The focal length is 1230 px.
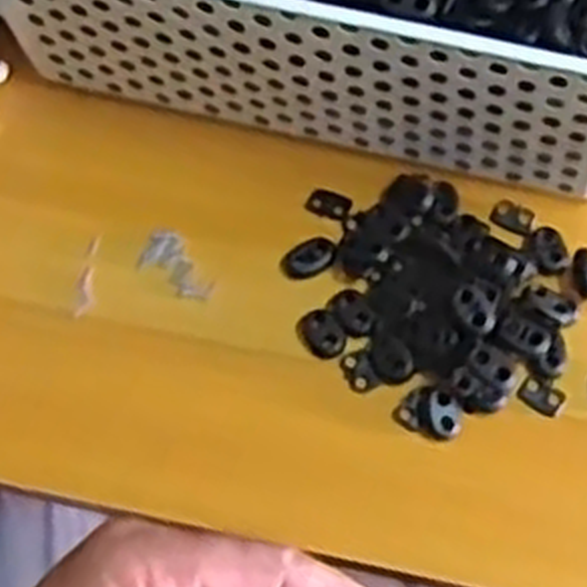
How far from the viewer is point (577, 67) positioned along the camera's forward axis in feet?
1.412

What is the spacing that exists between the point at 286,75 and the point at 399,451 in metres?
0.155

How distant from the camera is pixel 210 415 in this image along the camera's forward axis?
0.498 metres

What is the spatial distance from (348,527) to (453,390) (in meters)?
0.066

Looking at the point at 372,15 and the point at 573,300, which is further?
the point at 573,300

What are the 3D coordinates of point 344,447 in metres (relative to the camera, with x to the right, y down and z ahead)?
(0.020, 0.060, 0.487)

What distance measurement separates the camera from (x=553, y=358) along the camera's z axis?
48.7cm

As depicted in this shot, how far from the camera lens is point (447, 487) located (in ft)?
1.568

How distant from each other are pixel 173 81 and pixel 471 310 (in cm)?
16.2

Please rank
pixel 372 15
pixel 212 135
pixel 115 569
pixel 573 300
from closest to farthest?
pixel 115 569 → pixel 372 15 → pixel 573 300 → pixel 212 135

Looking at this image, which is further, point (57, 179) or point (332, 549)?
point (57, 179)

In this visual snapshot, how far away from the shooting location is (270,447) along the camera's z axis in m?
0.491

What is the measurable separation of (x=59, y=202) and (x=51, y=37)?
69mm

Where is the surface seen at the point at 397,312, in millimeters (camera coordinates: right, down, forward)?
(42, 8, 501)

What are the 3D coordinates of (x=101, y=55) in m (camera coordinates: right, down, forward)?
(-0.080, -0.100, 0.526)

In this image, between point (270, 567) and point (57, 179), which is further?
point (57, 179)

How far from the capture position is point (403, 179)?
531 millimetres

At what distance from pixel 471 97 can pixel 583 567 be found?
185 millimetres

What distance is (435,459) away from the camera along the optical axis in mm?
480

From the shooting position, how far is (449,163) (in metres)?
0.526

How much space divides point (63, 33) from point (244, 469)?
7.60 inches

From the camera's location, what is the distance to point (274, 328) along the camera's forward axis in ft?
1.668

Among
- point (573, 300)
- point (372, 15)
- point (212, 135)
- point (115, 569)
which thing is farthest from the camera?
point (212, 135)
